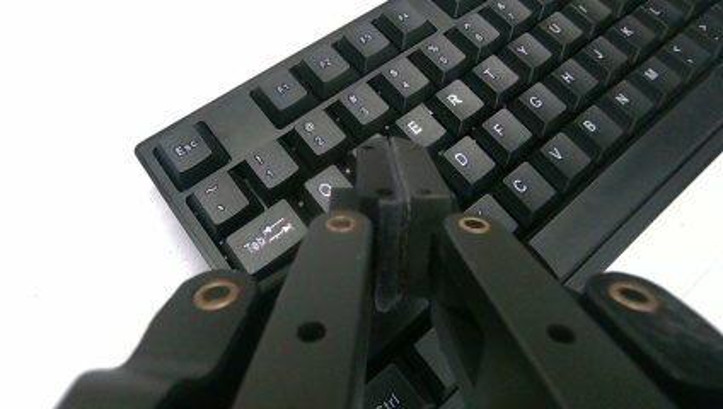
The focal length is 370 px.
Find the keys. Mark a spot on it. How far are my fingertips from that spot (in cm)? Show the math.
Where the fingertips would meet: at (378, 188), depth: about 10.8 cm
Keys: at (512, 128), depth: about 12.7 cm
Ahead = object depth - fingertip depth = 12.7 - 10.8 = 1.9 cm
Right of the fingertips: about 4.7 cm
Down from the fingertips: about -2.1 cm
Straight-line distance = sqrt(ahead^2 + right^2 + down^2) = sqrt(1.9^2 + 4.7^2 + (-2.1)^2) = 5.5 cm
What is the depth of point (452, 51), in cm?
13.8
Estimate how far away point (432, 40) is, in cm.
14.0
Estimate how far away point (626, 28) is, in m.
0.147
